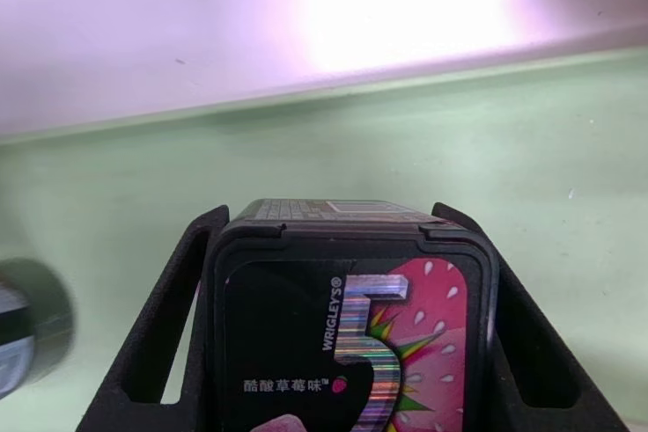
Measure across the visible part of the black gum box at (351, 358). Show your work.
Physical size ≈ 4.4 cm
Opposite edges: (207, 345), (484, 370)
Apparent size = sqrt((484 - 207)^2 + (370 - 345)^2) = 278 px
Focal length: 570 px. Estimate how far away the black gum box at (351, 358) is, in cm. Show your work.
Distance = focal length * physical size / apparent size = 570 * 4.4 / 278 = 9.0 cm
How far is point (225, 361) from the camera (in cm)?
9.0
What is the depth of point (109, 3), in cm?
20.5
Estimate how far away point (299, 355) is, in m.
0.09
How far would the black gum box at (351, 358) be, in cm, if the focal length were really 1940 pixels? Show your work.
Distance = focal length * physical size / apparent size = 1940 * 4.4 / 278 = 30.7 cm
